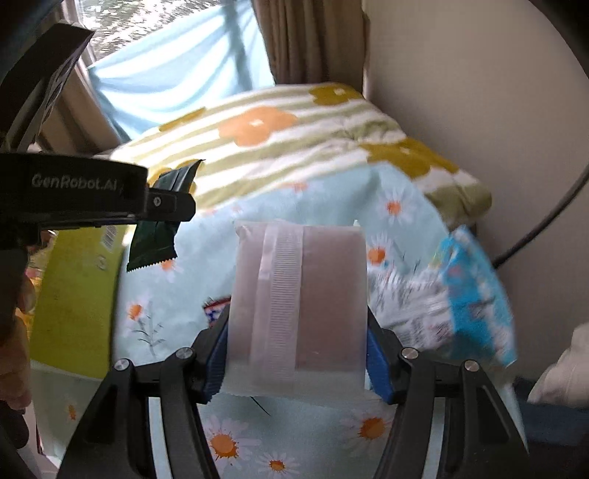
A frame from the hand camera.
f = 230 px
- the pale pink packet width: 65 mm
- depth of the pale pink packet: 101 mm
